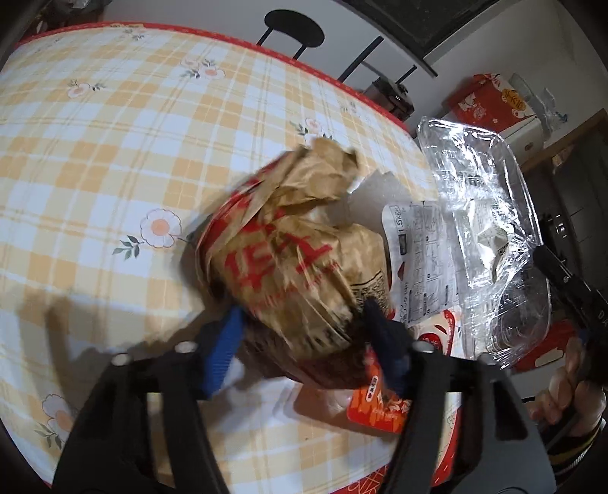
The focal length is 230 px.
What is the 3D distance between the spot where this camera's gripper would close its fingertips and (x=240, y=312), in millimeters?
41

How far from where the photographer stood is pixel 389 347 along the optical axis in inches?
2.86

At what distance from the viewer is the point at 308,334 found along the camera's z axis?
93mm

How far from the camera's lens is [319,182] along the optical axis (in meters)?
0.124

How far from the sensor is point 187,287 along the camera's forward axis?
0.139 m

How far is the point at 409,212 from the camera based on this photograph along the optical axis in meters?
0.165

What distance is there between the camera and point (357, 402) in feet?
0.378

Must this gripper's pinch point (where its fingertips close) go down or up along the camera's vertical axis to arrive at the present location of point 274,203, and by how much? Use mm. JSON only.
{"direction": "up", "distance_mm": 55}

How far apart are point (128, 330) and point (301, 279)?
0.372 feet

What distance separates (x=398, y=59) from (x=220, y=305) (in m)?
1.568

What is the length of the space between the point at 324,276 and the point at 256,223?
42mm

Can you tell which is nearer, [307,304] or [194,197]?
[307,304]

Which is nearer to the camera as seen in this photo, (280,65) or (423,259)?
(423,259)

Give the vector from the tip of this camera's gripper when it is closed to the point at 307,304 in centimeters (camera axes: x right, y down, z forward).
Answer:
(0.1, -1.1, -3.8)

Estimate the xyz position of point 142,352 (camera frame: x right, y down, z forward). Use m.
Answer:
(-0.098, 0.066, 0.106)

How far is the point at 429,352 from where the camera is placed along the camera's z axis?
0.066m

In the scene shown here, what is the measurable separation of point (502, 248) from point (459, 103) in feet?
5.728

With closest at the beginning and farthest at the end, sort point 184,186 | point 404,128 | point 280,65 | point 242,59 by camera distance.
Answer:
point 184,186 < point 242,59 < point 280,65 < point 404,128

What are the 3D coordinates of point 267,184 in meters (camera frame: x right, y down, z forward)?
(-0.019, -0.030, 0.117)

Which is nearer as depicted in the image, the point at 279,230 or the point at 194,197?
the point at 279,230

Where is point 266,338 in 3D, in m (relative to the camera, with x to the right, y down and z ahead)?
(-0.018, 0.044, 0.103)

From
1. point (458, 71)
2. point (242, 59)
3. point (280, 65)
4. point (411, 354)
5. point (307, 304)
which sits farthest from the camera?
point (458, 71)

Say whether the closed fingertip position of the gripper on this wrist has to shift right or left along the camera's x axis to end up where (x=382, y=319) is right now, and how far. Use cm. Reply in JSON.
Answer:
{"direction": "right", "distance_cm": 3.2}

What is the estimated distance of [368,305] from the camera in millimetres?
97

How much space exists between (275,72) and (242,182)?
0.807ft

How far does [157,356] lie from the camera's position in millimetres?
110

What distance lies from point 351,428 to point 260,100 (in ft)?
1.198
